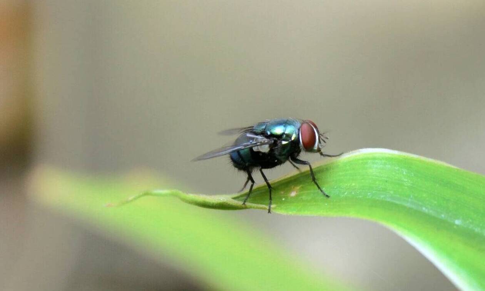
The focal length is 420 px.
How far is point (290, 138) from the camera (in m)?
0.035
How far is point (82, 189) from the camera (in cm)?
4.4
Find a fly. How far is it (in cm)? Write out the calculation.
Location: (272, 148)
Edges: (195, 160), (327, 138)
Apparent size = √((327 − 195)² + (160 − 138)²) = 134 px
Real size ≈ 1.1 cm
Depth = focal length × real size / apparent size = 420 × 1.1 / 134 = 3.4 cm
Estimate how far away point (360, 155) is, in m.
0.025
